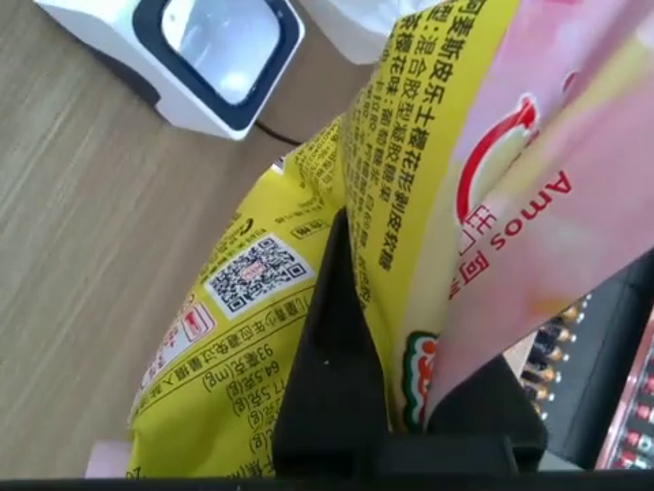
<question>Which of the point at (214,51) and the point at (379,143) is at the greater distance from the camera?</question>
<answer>The point at (214,51).</answer>
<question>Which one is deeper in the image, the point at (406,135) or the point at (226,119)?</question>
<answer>The point at (226,119).</answer>
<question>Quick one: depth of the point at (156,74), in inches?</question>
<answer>9.5 inches.</answer>
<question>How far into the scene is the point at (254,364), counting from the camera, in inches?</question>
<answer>3.8 inches.</answer>
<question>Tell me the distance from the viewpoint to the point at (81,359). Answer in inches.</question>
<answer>12.4 inches.</answer>
